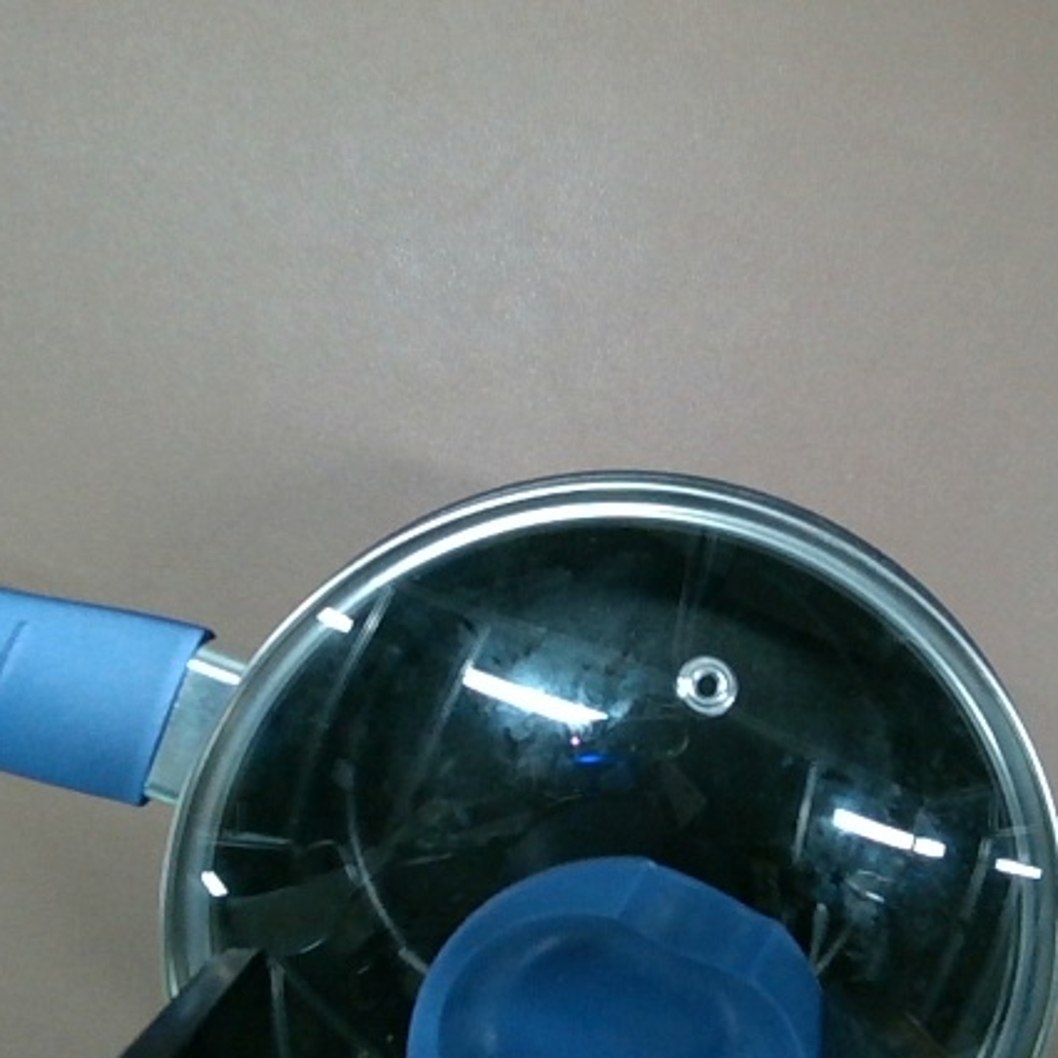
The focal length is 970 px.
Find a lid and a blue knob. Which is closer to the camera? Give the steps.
Lid: pixel (633, 685), depth ≈ 17.6 cm
Blue knob: pixel (621, 1021), depth ≈ 13.8 cm
Compare the depths: 13.8 < 17.6
Closer to the camera: blue knob
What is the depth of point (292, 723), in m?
0.178
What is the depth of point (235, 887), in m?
0.181
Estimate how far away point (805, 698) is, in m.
0.176
